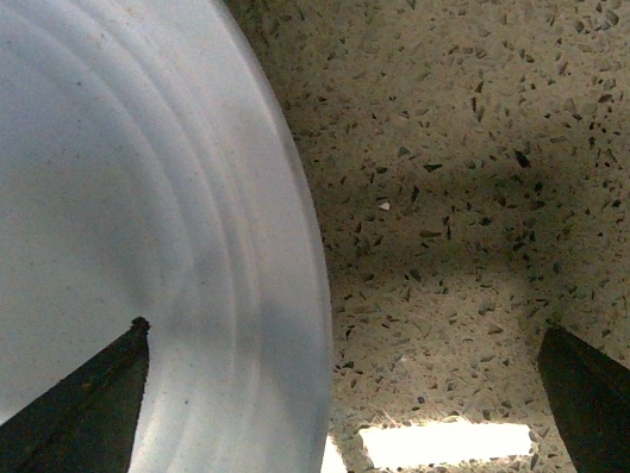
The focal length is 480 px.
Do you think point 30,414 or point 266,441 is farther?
point 266,441

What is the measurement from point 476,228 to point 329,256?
0.112 feet

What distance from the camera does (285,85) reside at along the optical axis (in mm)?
106

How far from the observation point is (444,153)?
107 mm

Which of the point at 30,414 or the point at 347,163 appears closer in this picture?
the point at 30,414

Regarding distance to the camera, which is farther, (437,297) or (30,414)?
(437,297)

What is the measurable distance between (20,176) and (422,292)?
0.313 ft

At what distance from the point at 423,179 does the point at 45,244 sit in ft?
0.29

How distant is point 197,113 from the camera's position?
91 mm

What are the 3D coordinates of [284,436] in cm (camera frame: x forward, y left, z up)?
(8.9, 0.6, -3.8)

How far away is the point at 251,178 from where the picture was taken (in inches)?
3.38

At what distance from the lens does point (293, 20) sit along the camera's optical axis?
10.5cm

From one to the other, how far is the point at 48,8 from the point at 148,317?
0.227 ft

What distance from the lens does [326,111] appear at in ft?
0.35

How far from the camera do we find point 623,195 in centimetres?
10.8

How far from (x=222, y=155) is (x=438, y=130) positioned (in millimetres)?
49

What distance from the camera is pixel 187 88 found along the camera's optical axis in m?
0.09

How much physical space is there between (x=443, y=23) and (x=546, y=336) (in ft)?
0.23

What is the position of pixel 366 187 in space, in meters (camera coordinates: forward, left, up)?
(0.108, -0.012, 0.011)

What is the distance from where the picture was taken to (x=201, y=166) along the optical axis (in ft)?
0.31

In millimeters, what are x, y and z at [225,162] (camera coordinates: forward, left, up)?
(90, 17, 14)
